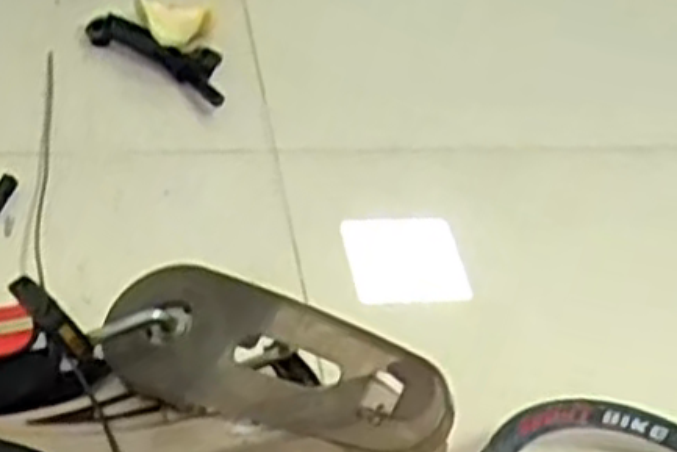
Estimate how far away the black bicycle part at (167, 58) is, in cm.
150.3
